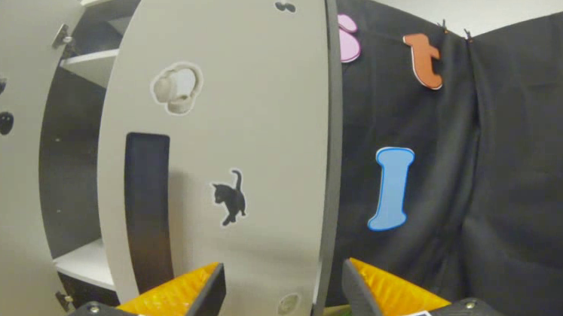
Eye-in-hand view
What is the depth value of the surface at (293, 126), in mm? 292 mm
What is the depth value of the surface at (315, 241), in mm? 311 mm
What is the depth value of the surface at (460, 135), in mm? 757 mm
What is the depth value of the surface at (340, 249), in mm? 704 mm
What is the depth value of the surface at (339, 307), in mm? 732 mm
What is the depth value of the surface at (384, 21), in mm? 742 mm
